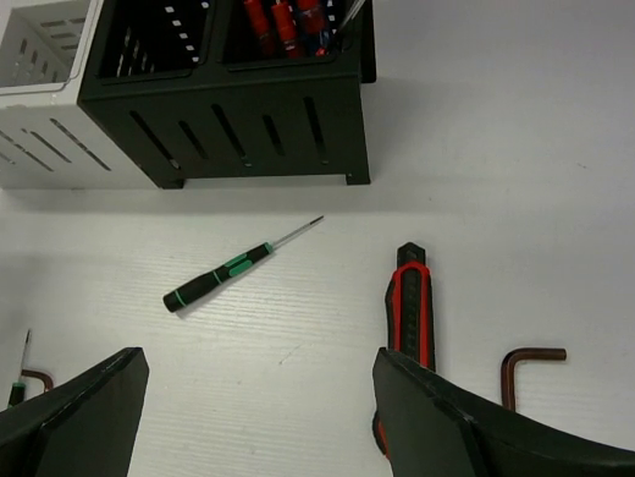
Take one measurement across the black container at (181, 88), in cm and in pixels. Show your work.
Physical span ≈ 18.7 cm
Opposite edges: (79, 94), (359, 94)
Span in pixels = 359 − 79 = 280 px
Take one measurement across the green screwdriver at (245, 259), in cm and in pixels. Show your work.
Physical span ≈ 14.5 cm
Opposite edges: (167, 305), (322, 216)
Span in pixels = √((322 − 167)² + (305 − 216)²) = 179 px
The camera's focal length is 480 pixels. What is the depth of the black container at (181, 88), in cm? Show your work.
Distance from the camera = focal length × physical span ÷ span in pixels = 480 × 18.7 ÷ 280 = 32.1 cm
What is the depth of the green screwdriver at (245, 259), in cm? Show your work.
Distance from the camera = focal length × physical span ÷ span in pixels = 480 × 14.5 ÷ 179 = 38.9 cm
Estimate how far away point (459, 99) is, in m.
0.388
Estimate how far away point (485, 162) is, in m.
0.367
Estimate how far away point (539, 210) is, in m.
0.346
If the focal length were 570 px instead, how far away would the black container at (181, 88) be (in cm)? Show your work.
Distance from the camera = focal length × physical span ÷ span in pixels = 570 × 18.7 ÷ 280 = 38.1 cm
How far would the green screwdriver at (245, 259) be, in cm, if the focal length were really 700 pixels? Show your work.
Distance from the camera = focal length × physical span ÷ span in pixels = 700 × 14.5 ÷ 179 = 56.7 cm
